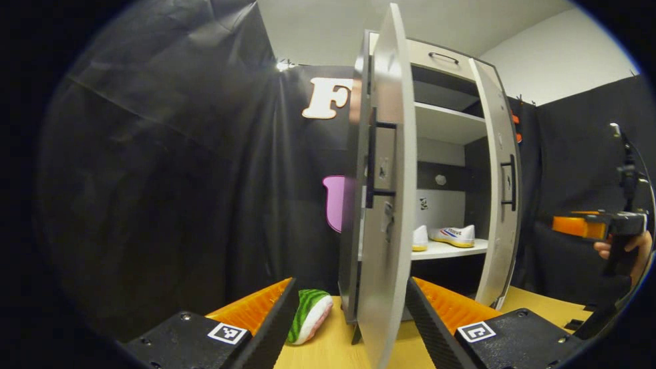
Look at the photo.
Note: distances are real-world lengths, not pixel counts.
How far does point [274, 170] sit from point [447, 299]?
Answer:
95.0 centimeters
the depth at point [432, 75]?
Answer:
57.6 centimeters
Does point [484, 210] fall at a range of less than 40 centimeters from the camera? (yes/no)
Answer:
no
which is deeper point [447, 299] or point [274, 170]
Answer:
point [274, 170]
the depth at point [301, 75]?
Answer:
103.6 centimeters
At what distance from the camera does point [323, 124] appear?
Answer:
99.4 centimeters
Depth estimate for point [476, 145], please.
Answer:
68.2 centimeters
